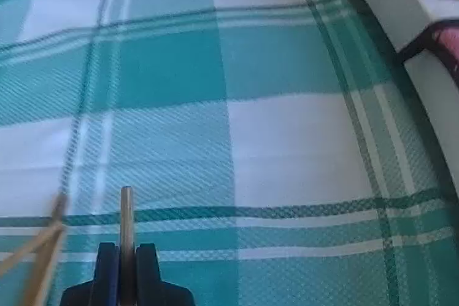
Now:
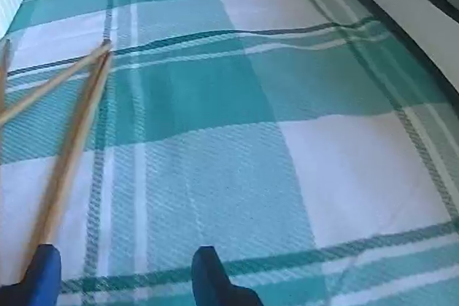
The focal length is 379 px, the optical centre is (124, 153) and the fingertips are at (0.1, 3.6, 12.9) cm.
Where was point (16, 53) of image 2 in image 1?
out of view
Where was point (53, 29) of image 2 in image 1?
[8, 147]
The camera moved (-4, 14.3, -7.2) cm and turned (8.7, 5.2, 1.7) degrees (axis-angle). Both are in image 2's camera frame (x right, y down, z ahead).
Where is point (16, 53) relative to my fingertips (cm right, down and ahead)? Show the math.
Same point in image 1: out of view, so can't triangulate
Depth by eye ≈ 29.9 cm
Right of the camera ≈ -9.0 cm
Down from the camera ≈ -8.3 cm
Offset = (right, down, depth) - fingertips = (-9.0, -8.3, 29.9) - (0.1, 3.6, 12.9) = (-9.1, -11.9, 17.0) cm
Between the fingers? no
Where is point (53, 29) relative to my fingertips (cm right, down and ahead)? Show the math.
Same point in image 1: (8, 147)
Lens distortion: small
Corrected for the turn = (8, 147) rotated by (-8.7, -5.2, -1.7) degrees = (-32, 210)
Parallax in y = 210 - 29 = 181 px
Pixels from centre = 210 - 153 = 57 px
Depth = (focal length * move down - pixels from centre * move ahead) / parallax = (379 * 14.3 - 57 * (-7.2)) / 181 = (5419.7 - (-410.4)) / 181 = 5830.1 / 181 = 32.2 cm
Right of the camera ≈ -6.4 cm
Down from the camera ≈ -11.1 cm
Offset = (right, down, depth) - fingertips = (-6.4, -11.1, 32.2) - (0.1, 3.6, 12.9) = (-6.5, -14.7, 19.3) cm
Between the fingers? no
